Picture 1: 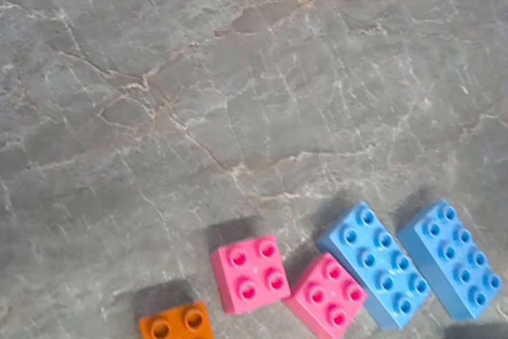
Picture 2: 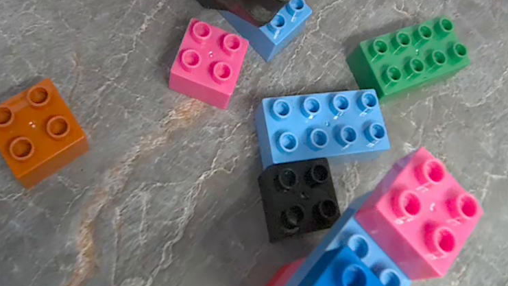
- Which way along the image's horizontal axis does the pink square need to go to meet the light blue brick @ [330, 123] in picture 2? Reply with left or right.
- right
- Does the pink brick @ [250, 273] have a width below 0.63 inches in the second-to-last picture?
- no
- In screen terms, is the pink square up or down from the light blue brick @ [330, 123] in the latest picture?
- up
